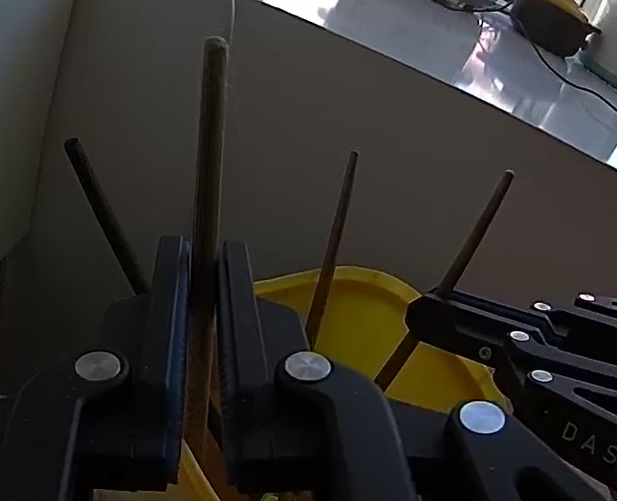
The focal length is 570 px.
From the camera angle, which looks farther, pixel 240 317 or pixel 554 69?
pixel 554 69

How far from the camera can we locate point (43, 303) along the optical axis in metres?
0.59

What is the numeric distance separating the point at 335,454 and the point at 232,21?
1.241 feet

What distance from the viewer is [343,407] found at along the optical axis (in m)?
0.08

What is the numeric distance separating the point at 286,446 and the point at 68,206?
49.4 cm

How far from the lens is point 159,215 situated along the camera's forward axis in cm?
49.3

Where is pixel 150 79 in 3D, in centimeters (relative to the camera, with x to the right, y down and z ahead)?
(-12.6, -13.6, 42.4)

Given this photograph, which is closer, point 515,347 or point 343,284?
point 515,347

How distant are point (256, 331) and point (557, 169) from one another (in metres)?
0.41

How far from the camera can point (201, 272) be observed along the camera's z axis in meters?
0.12

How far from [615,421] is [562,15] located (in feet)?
3.01

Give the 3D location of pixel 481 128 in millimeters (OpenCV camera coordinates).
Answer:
(137, -88, 420)

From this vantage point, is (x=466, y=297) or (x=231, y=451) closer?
(x=231, y=451)

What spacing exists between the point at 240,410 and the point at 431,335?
15.0 cm

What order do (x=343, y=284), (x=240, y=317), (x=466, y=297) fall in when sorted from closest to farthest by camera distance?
(x=240, y=317), (x=466, y=297), (x=343, y=284)

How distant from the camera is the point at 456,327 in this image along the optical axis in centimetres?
20.6

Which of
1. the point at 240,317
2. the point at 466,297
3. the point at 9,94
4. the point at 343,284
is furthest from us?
the point at 9,94

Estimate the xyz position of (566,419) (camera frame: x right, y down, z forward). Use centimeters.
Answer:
(7.3, 5.1, 14.3)

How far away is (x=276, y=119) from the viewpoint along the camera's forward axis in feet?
1.41

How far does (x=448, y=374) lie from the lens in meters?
0.25

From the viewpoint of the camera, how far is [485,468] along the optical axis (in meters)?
0.07

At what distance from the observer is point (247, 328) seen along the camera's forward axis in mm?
94

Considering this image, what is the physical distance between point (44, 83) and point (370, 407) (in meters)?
0.43
